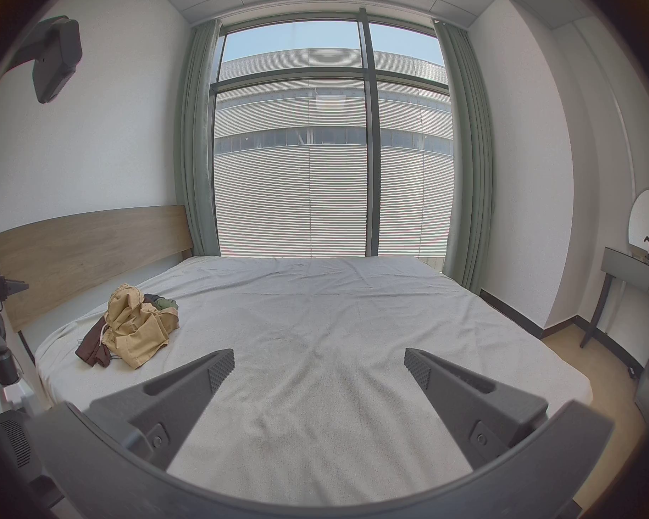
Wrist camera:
Which one is farther, camera-wise: point (320, 377) or point (421, 122)? -> point (421, 122)
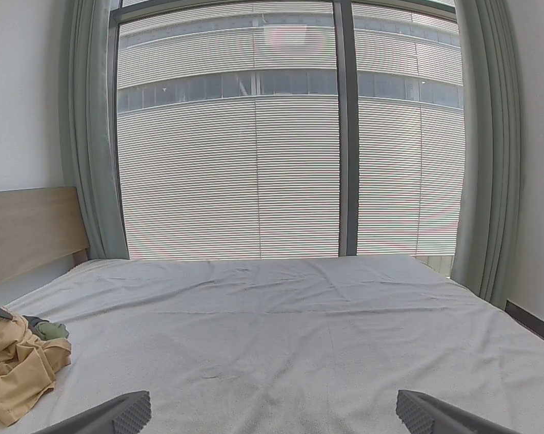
Which one is farther, camera-wise: point (239, 429) or point (230, 303)? -> point (230, 303)
